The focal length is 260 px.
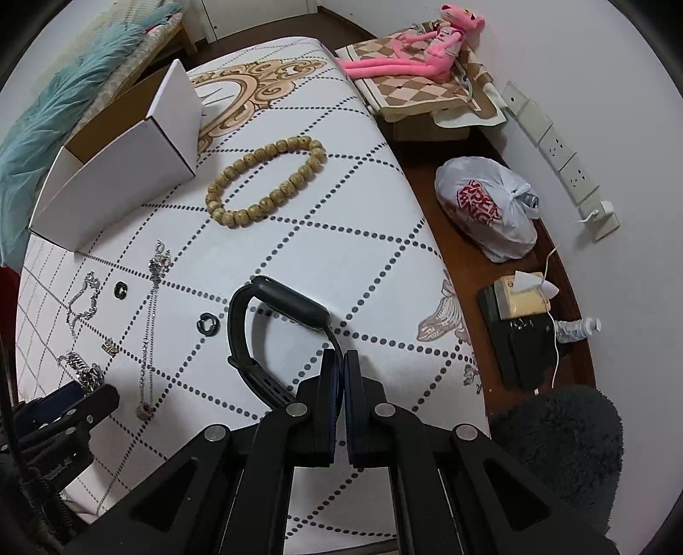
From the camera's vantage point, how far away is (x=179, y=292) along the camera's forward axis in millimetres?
146

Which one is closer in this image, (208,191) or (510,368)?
(208,191)

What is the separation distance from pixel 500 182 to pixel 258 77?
518 millimetres

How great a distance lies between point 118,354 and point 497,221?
2.001 ft

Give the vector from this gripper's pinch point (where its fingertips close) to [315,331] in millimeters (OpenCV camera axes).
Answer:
(-14, -15, 6)

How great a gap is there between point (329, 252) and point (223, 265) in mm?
65

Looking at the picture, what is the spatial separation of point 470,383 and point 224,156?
23.1 centimetres

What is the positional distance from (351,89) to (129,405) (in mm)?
318

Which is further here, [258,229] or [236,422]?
[258,229]

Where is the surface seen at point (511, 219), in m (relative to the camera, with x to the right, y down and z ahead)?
(0.358, -0.149, 0.451)

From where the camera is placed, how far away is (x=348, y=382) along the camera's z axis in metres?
0.097

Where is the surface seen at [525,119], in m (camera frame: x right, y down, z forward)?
(0.460, -0.424, 0.424)

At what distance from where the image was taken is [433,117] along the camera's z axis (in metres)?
0.486

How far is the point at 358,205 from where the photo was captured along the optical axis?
0.505ft

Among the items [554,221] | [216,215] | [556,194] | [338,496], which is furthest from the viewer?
[554,221]

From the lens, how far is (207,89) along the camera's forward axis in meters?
0.216

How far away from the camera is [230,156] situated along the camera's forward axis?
0.573 feet

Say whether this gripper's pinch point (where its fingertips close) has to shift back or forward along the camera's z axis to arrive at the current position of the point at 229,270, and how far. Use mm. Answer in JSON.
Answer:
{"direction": "forward", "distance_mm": 19}

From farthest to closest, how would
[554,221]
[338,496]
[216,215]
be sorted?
[554,221], [216,215], [338,496]

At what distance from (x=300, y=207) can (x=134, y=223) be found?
0.488 feet

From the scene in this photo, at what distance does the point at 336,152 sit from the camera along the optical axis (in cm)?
16.7

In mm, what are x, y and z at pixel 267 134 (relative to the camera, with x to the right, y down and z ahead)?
(-58, -125, 179)

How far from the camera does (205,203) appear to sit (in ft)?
0.537

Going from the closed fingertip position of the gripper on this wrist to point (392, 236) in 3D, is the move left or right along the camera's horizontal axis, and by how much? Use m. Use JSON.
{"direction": "right", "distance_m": 0.029}

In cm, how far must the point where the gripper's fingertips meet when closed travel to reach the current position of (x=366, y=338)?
1.7

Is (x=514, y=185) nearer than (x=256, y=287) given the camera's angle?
No

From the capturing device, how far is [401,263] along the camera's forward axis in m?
0.142
